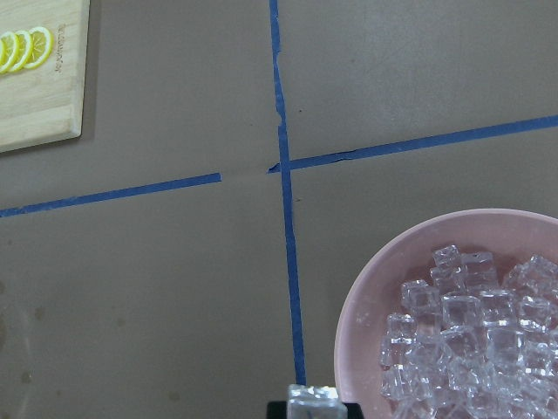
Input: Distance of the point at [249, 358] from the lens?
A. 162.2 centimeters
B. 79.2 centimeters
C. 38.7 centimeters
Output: C. 38.7 centimeters
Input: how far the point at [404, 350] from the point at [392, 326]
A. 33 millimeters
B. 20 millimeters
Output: B. 20 millimeters
